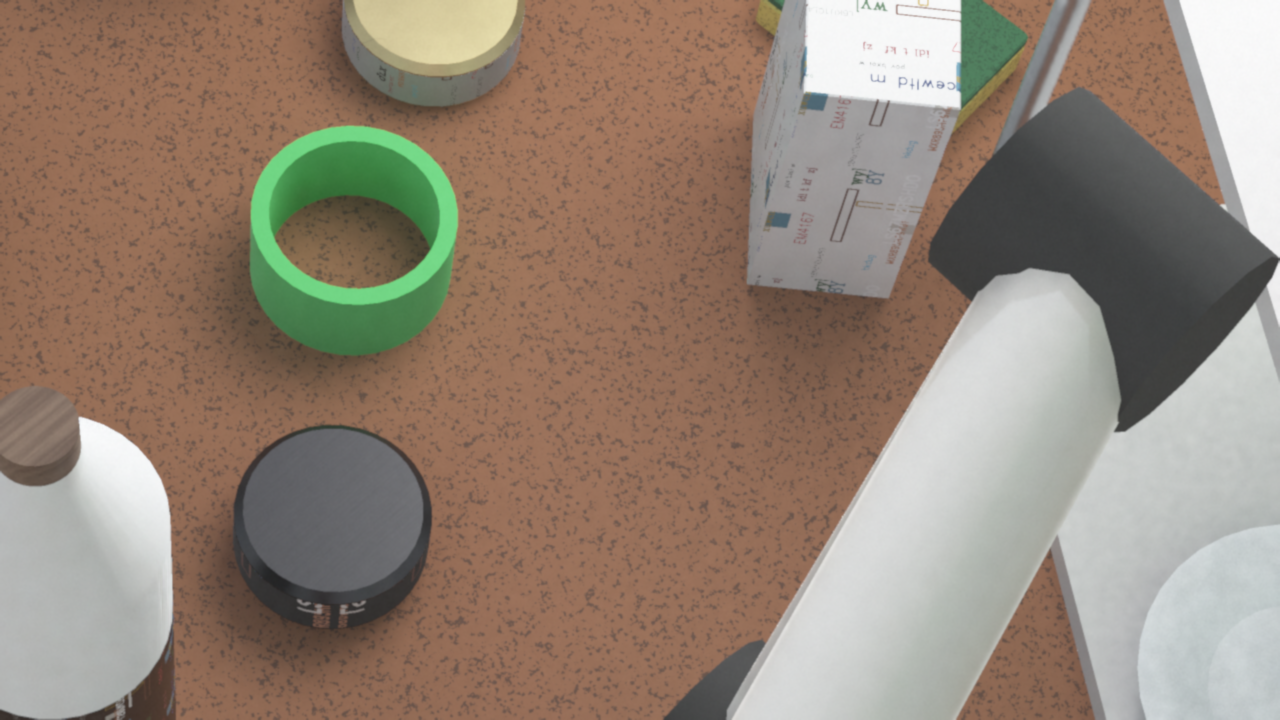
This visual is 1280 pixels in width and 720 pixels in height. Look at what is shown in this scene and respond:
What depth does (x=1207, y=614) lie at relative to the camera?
141.9 cm

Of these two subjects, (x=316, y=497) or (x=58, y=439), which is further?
(x=316, y=497)

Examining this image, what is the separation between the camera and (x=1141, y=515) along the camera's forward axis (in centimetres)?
144.9

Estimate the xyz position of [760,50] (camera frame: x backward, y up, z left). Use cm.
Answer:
(-155.9, 14.9, -5.8)

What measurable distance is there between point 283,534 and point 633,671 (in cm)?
16.3

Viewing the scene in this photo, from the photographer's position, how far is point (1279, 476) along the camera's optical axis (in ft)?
4.812

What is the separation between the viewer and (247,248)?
1.476m

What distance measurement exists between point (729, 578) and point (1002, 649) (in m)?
0.125

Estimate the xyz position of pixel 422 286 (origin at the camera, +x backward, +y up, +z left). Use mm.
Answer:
(-1426, 32, 96)

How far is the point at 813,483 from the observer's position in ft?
4.769

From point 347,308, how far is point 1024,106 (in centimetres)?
30.8

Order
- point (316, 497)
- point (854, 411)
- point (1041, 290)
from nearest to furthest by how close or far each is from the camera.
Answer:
point (1041, 290) < point (316, 497) < point (854, 411)

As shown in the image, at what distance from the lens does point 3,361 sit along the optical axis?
56.51 inches

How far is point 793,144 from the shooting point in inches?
54.62

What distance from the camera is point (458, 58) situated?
149.5 cm

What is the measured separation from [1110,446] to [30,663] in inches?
21.14

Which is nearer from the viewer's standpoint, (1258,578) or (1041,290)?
(1041,290)

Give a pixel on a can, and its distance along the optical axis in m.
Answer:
(331, 526), 1.378 m
